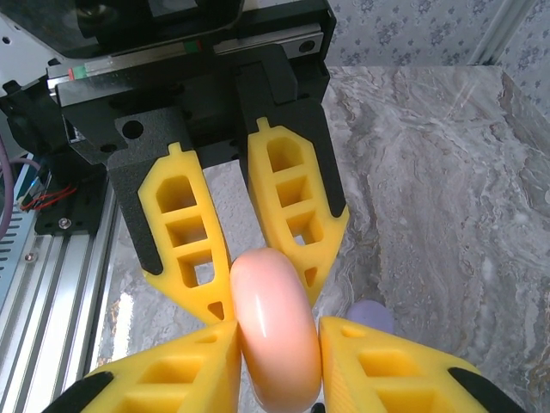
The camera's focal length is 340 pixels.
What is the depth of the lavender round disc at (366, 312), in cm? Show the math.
True size ≈ 4.5 cm
Opposite edges: (350, 307), (393, 321)
Size in pixels = √((393 - 350)² + (321 - 307)²) = 45 px
Depth = focal length · true size / size in pixels = 340 · 4.5 / 45 = 34.0 cm
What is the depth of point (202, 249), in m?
0.102
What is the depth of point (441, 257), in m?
0.417
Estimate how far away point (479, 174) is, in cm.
50.7
